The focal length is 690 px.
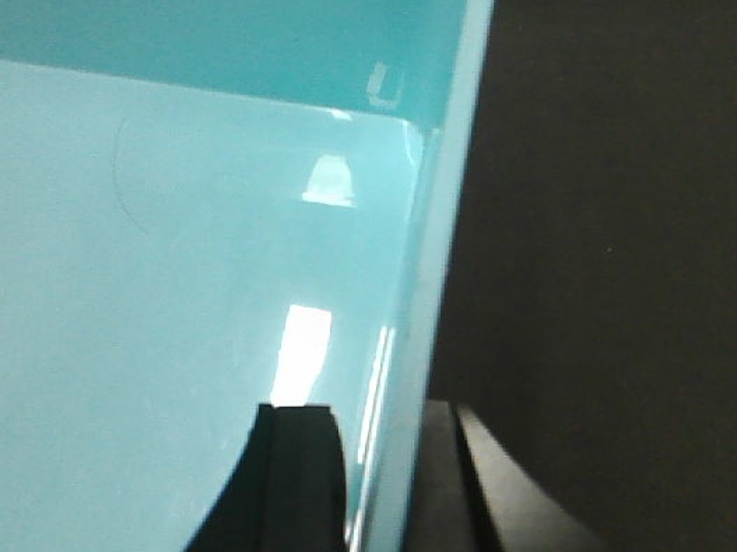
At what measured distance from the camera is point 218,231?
21.6 cm

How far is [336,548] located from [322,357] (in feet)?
0.405

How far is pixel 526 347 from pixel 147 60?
31.8 cm

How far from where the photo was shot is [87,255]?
212 millimetres

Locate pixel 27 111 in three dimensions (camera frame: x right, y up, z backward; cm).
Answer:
(-11.2, 5.4, -22.5)

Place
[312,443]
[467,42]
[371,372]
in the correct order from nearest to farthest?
1. [312,443]
2. [467,42]
3. [371,372]

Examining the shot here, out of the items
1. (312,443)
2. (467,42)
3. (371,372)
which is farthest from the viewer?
(371,372)

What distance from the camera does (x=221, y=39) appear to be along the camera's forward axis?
0.700 feet

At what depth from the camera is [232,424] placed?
20.0 centimetres

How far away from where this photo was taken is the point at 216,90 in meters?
0.228

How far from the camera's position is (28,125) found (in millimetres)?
224

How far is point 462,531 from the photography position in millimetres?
82

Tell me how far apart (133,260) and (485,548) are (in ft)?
0.519

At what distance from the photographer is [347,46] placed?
208 millimetres

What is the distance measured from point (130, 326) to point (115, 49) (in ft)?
0.292

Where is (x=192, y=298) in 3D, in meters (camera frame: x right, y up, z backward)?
(-0.054, -0.007, -0.210)

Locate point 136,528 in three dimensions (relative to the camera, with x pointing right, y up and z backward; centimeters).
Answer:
(-6.5, -7.1, -19.6)

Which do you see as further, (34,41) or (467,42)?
(34,41)

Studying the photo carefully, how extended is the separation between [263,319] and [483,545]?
131 mm

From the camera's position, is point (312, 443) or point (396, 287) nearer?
point (312, 443)

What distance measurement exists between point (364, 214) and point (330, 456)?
137 millimetres

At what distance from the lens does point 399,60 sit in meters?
0.208
